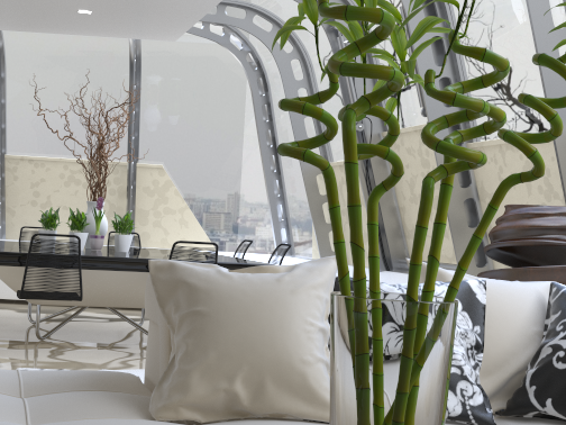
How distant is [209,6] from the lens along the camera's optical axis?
8509 mm

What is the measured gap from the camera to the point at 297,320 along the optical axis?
2.95 metres

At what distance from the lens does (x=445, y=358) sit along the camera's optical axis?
1.52m

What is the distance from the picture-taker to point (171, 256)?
7232 mm

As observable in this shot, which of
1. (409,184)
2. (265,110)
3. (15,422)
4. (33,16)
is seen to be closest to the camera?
(15,422)

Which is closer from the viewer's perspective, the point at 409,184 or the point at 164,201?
the point at 409,184

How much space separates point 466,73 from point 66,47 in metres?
5.73

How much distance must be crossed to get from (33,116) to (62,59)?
2.52 ft

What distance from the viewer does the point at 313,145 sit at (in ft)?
5.57

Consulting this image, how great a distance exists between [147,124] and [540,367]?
29.6 ft

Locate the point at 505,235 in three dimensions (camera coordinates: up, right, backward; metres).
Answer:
(-0.11, 1.08, -4.84)

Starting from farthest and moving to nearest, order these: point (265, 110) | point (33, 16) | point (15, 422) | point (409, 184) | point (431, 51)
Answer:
point (265, 110), point (33, 16), point (409, 184), point (431, 51), point (15, 422)

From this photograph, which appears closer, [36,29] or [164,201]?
[36,29]

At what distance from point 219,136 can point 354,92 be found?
3.54 metres

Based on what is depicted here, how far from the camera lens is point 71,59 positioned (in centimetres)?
1141

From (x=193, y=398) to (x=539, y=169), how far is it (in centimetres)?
160

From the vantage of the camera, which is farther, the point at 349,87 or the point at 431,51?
the point at 349,87

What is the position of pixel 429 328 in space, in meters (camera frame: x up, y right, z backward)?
(-0.17, 0.22, -1.49)

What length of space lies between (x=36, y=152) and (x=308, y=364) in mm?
9391

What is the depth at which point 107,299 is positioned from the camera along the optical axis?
811cm

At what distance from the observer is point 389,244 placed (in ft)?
28.3

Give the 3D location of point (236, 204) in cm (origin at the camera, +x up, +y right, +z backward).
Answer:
(10, -56, -1197)

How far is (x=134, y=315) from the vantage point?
1096cm
